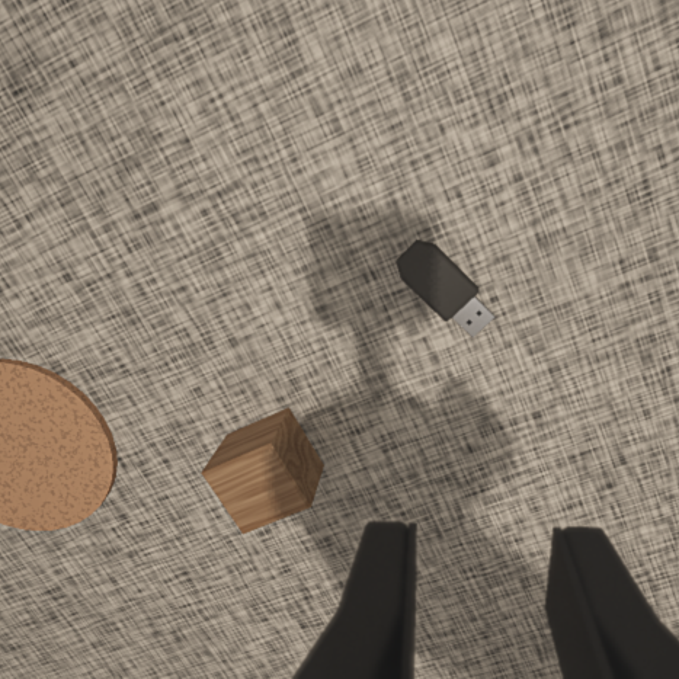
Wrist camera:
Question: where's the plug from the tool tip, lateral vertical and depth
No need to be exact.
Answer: Left by 0.00 meters, up by 0.01 meters and forward by 0.13 meters

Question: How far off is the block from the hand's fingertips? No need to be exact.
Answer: 0.14 meters

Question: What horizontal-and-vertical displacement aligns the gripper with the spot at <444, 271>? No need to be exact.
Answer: Left by 0.00 meters and up by 0.02 meters

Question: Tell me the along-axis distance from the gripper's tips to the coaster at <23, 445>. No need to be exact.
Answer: 0.14 meters

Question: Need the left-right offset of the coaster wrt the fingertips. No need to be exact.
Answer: Left by 0.19 meters

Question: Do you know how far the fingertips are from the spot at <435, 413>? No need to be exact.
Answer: 0.15 meters

